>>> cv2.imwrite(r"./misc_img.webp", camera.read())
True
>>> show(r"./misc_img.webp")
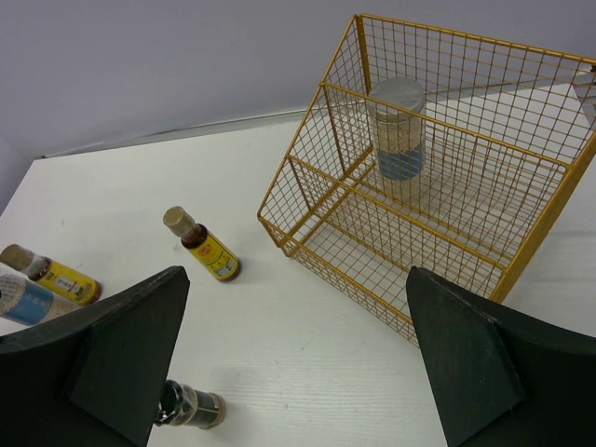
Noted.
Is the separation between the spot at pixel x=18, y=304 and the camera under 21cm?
no
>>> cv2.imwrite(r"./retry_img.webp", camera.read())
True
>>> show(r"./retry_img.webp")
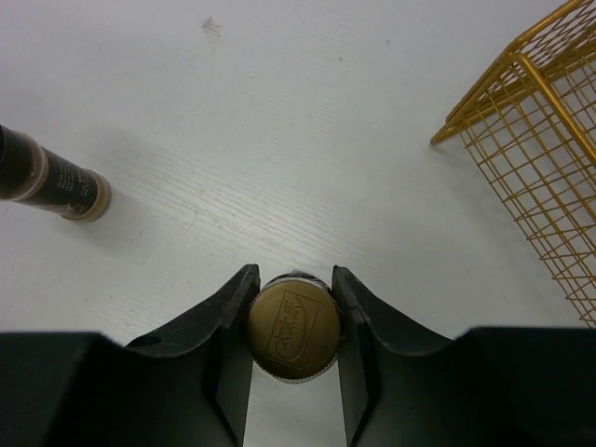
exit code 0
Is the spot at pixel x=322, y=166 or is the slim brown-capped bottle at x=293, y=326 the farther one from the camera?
the spot at pixel x=322, y=166
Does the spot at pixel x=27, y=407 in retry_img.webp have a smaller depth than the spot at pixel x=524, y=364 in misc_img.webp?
yes
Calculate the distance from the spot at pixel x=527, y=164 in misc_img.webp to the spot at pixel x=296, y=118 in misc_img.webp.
38.6cm
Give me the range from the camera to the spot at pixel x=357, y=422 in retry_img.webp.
8.7cm
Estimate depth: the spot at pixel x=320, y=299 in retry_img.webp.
10.5cm
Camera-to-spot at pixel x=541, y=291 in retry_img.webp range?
24.8cm
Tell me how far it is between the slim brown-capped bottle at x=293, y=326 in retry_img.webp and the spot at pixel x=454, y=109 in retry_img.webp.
17.5cm
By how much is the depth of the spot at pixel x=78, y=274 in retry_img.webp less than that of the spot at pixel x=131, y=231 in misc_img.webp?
38.6cm
